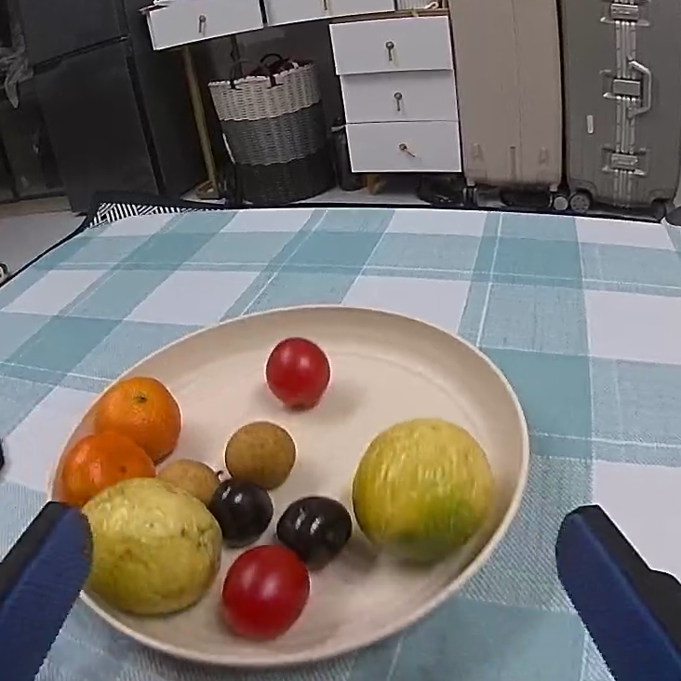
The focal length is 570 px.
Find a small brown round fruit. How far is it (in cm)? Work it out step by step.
Location: (259, 452)
Opposite edges: (228, 441), (293, 464)
Span in pixels = √((293 − 228)² + (464 − 441)²) = 69 px
Actual span ≈ 2.9 cm
Distance = focal length × actual span / span in pixels = 570 × 2.9 / 69 = 24.0 cm
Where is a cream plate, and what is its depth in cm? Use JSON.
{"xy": [398, 368], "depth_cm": 29.1}
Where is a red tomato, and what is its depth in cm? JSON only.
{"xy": [263, 595], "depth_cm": 17.2}
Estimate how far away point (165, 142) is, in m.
1.973
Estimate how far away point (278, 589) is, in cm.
17.3
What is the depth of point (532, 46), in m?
1.374
